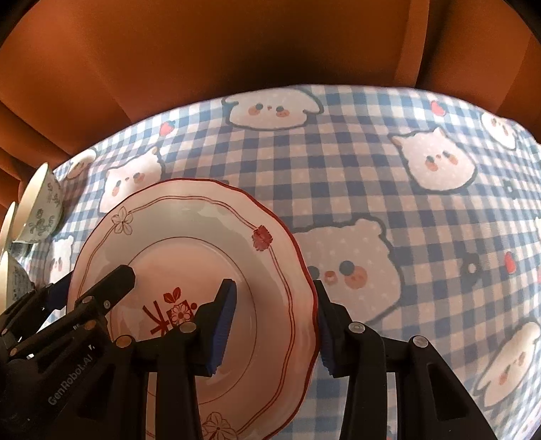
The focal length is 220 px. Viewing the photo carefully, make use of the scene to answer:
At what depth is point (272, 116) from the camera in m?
0.213

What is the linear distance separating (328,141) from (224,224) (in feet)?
0.410

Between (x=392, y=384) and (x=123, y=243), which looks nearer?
(x=392, y=384)

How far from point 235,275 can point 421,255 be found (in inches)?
5.21

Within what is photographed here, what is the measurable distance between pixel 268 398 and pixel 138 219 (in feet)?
0.469

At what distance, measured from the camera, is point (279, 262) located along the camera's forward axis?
10.6 centimetres

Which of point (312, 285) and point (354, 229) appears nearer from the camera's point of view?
point (312, 285)

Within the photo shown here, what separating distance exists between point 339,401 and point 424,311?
0.274 ft

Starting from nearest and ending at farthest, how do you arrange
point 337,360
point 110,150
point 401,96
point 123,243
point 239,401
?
point 337,360, point 239,401, point 123,243, point 401,96, point 110,150

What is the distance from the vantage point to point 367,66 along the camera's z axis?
18.5 centimetres

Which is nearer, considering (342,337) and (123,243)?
(342,337)

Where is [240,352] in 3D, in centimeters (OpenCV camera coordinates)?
(-1.7, 7.6, 10.9)

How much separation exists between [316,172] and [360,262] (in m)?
0.081

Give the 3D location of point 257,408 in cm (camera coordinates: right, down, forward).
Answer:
(-0.7, 9.4, 7.9)

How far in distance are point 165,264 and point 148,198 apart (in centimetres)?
4.9

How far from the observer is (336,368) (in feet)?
0.207

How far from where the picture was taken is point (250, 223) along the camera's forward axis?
12.0 centimetres

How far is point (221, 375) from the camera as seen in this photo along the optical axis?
10.5 centimetres

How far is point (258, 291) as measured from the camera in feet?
0.370

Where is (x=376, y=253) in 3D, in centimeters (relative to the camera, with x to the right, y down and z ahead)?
(7.4, 2.3, 13.9)

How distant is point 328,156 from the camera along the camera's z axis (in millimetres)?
180

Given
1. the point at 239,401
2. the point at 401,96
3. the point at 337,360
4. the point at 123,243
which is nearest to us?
the point at 337,360

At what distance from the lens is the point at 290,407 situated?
0.072 m
